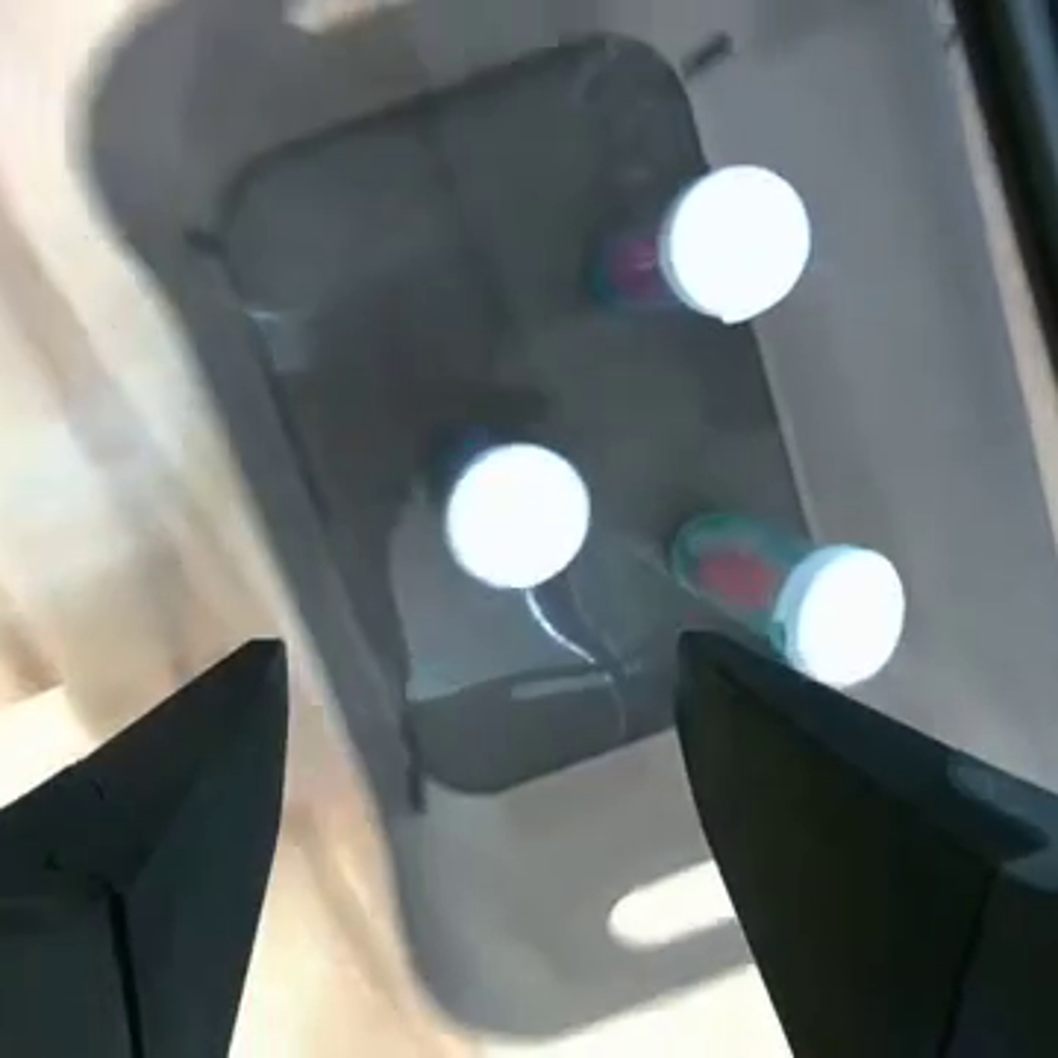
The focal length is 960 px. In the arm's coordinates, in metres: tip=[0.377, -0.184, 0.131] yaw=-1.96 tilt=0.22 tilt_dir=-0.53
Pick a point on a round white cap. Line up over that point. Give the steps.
Round white cap: pixel (844, 598)
Where the gripper would land: (455, 569)
Offset right in the picture ≈ 0.075 m
Offset up in the picture ≈ -0.006 m
Picture right, in the arm's axes = (cos(yaw), sin(yaw)) = (cos(-1.96), sin(-1.96)) = (-0.379, -0.925)
Picture up, in the arm's axes = (-sin(yaw), cos(yaw)) = (0.925, -0.379)
Move = offset right × picture right + offset up × picture up = 0.075 × (-0.379, -0.925) + (-0.006) × (0.925, -0.379) = (-0.034, -0.067) m
New position = tip + move = (0.377, -0.184) + (-0.034, -0.067) = (0.343, -0.251) m
Distance to move = √((-0.034)² + (-0.067)²) = 0.075 m
Lined up already (within 0.02 m)? 0.075 ≥ 0.02, so no
